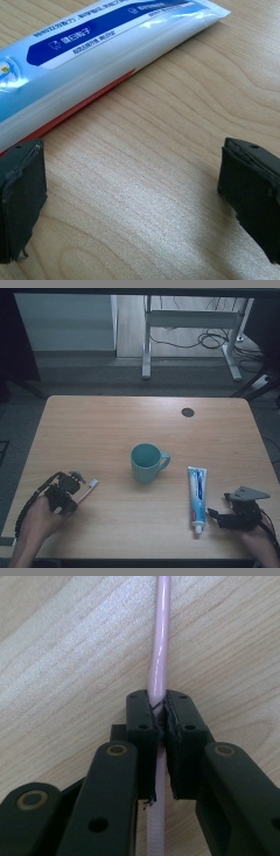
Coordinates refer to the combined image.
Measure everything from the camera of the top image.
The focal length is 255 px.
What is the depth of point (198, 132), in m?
0.119
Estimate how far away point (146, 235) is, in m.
0.097
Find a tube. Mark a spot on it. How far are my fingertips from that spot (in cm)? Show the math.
Where the fingertips would meet: pixel (130, 154), depth ≈ 11.2 cm
Tube: pixel (8, 88), depth ≈ 9.3 cm
Forward = object depth - fingertip depth = 9.3 - 11.2 = -1.9 cm
Right of the fingertips ≈ -4.6 cm
Down from the fingertips ≈ -2.6 cm
Total distance = √(forward² + right² + down²) = √((-1.9)² + (-4.6)² + (-2.6)²) = 5.6 cm
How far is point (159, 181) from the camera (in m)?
0.108
